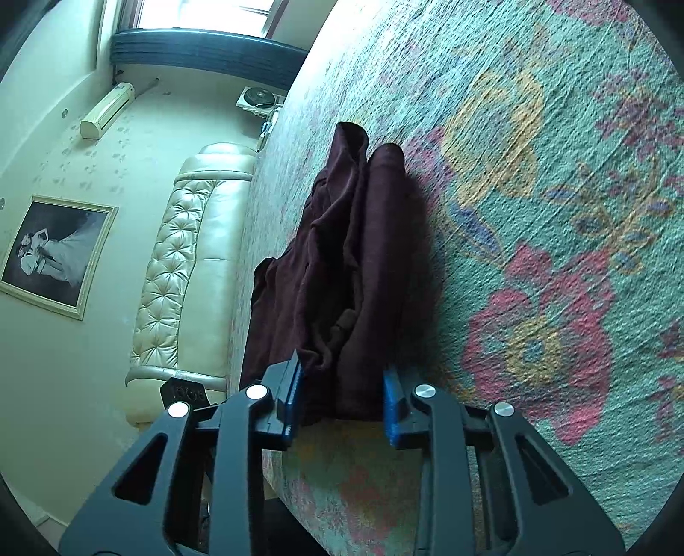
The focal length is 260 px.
Is the gap between the camera and the cream tufted headboard at 184,274 smaller than 9 ft?
yes
need distance the cream tufted headboard at 184,274 to the bedspread at 556,214
approx 4.7 ft
Hey, which is nearer the camera, the bedspread at 556,214 or the spot at pixel 227,228?
The bedspread at 556,214 is closest.
camera distance: the spot at pixel 257,173 less than the spot at pixel 247,136?
yes
How much more remote from the camera is the spot at pixel 271,165 than the spot at pixel 520,321?
It's 2.6 ft deeper.
